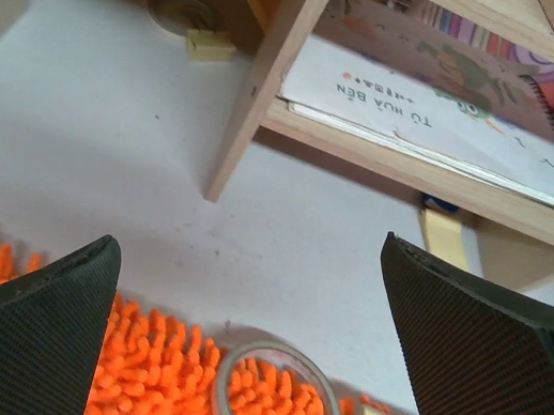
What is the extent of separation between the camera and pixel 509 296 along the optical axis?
0.310 ft

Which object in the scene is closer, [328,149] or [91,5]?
[328,149]

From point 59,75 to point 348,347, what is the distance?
0.37 metres

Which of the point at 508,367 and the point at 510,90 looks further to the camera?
the point at 510,90

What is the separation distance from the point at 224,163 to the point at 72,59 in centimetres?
21.1

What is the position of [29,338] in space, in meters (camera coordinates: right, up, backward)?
(-0.053, -0.028, -0.087)

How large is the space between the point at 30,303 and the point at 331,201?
1.240ft

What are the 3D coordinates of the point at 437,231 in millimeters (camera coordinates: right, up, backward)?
(179, -27, -479)

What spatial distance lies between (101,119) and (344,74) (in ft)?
0.75

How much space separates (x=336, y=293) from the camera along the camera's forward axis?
39.2cm

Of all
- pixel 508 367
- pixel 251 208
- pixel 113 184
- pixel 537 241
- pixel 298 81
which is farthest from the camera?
pixel 537 241

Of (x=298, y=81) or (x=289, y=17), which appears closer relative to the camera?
(x=289, y=17)

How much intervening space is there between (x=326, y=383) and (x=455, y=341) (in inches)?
9.24

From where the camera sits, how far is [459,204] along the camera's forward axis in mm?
347

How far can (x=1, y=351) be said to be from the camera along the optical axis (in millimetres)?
77

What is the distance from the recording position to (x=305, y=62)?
1.054ft

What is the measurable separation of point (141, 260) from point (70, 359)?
0.23 metres

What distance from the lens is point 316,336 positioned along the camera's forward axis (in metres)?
0.36

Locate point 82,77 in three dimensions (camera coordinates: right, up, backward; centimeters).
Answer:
(-19.3, 12.9, -40.2)

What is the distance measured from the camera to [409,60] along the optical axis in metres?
0.38

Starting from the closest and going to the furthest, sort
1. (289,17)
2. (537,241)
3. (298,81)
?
1. (289,17)
2. (298,81)
3. (537,241)

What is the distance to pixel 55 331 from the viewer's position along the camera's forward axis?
0.324 ft

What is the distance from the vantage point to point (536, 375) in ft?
0.23
